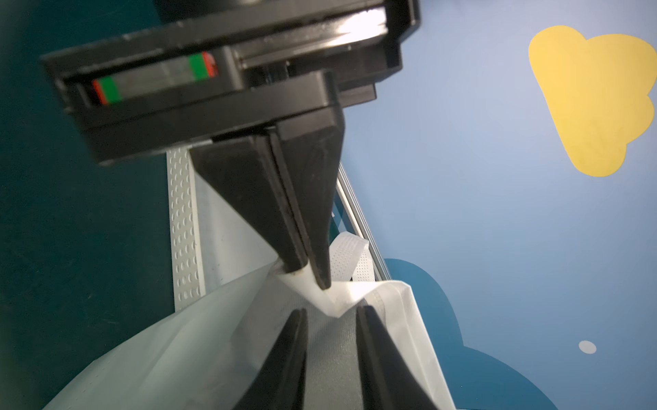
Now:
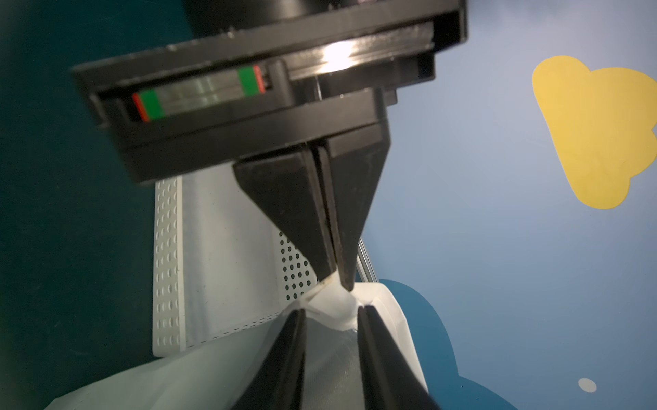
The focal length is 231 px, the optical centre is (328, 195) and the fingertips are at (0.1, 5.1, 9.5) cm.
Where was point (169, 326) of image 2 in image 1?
[188, 282]
